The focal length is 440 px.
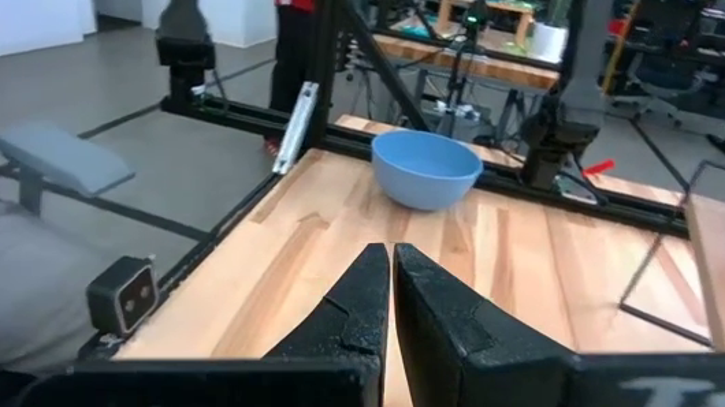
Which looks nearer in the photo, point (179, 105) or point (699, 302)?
point (699, 302)

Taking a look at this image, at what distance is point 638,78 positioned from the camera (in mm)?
4020

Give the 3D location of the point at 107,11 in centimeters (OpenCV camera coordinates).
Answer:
(-271.4, -204.5, 460.4)

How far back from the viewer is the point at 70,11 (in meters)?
3.819

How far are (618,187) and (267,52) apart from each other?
4267 mm

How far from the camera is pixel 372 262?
9.4 cm

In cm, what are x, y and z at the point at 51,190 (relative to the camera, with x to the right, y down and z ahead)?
(-142.6, -6.0, 199.7)

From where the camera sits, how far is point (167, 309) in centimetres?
38.9

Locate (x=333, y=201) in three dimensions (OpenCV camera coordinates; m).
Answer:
(-0.039, -0.003, 0.595)

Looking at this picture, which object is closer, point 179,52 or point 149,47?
point 179,52

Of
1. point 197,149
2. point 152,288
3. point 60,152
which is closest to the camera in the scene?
point 152,288

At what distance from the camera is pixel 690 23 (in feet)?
11.419

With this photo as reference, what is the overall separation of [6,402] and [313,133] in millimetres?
568

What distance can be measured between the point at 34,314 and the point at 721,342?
2.425 feet

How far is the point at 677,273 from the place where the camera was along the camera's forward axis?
1.862ft

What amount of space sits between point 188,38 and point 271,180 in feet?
0.927

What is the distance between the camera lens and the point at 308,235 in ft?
1.698

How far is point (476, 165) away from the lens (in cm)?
60.3

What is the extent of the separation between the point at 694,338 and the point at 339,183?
0.447 metres

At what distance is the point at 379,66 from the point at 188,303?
1.409ft

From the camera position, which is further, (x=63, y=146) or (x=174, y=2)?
(x=63, y=146)

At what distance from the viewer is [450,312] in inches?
2.85

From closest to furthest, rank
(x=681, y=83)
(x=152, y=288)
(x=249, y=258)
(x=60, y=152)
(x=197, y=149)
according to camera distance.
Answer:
(x=152, y=288), (x=249, y=258), (x=60, y=152), (x=197, y=149), (x=681, y=83)
